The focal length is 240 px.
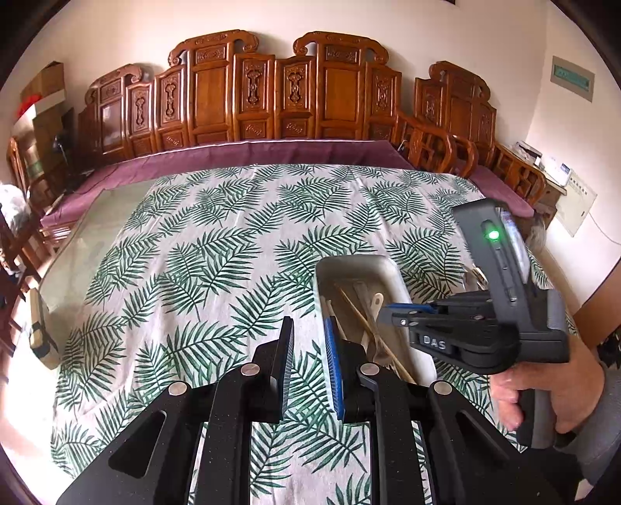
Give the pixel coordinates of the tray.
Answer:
[321, 280]

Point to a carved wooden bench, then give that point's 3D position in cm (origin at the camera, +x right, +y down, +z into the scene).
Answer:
(272, 93), at (-20.0, -90.2, 101.6)

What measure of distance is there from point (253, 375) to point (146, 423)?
0.141 ft

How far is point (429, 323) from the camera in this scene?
16.0 cm

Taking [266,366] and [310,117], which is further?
[310,117]

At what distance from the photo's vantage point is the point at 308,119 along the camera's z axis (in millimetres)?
1118

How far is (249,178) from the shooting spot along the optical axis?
0.598 metres

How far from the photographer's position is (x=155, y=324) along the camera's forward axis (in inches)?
11.81

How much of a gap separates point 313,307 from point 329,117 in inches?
45.78

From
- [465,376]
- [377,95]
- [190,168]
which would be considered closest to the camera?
[465,376]

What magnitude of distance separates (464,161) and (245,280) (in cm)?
102.6

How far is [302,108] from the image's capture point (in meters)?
1.080

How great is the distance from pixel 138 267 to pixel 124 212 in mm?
259

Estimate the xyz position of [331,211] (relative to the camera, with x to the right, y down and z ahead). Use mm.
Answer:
(47, -116, 510)

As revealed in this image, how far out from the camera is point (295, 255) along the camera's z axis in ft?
1.353

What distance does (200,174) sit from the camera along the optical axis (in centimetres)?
61.8

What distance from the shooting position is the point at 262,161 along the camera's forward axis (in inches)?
36.86

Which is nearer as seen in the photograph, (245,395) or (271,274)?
(245,395)

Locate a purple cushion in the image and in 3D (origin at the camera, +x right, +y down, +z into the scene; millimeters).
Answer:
(232,156), at (-357, -495, 976)

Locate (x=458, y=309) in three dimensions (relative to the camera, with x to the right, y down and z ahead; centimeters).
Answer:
(14.1, 4.3, 19.4)
